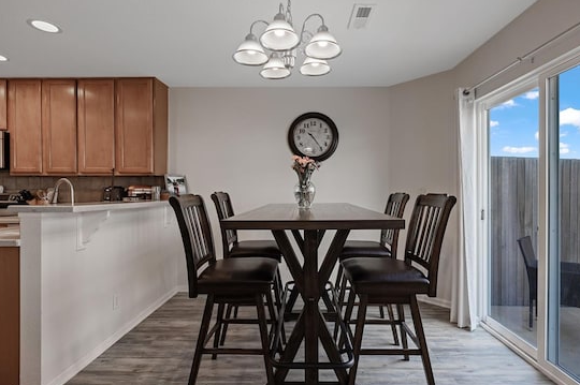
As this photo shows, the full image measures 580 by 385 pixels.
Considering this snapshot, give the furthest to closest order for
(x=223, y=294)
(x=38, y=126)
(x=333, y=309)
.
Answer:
(x=38, y=126), (x=333, y=309), (x=223, y=294)

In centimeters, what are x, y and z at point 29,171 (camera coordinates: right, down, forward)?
(-288, -24, 398)

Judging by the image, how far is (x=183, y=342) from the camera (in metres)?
2.71

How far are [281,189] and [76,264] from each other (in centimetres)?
227

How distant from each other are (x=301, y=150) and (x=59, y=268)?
2.63 m

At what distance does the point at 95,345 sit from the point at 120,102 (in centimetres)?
252

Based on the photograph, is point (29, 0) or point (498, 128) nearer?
point (29, 0)

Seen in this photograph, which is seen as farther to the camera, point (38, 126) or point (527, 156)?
point (38, 126)

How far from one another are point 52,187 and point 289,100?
3.01 m

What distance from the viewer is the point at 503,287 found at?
2.84 metres

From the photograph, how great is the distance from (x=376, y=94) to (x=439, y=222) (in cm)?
269

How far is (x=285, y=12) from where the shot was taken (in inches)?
93.2

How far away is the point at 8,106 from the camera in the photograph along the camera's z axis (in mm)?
3963

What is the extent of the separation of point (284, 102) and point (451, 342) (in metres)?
2.97

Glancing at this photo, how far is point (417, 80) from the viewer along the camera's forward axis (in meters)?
3.79

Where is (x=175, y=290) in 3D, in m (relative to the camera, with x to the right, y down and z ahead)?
(-1.32, 1.13, 4.12)

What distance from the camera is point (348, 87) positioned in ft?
13.4

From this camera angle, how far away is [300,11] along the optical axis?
93.5 inches

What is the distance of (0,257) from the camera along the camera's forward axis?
2.02 meters

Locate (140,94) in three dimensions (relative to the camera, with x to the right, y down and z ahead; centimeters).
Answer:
(-163, -106, 387)

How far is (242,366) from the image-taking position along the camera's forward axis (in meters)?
2.32

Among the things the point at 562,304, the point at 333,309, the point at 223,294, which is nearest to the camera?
the point at 223,294

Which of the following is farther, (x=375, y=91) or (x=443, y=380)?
(x=375, y=91)
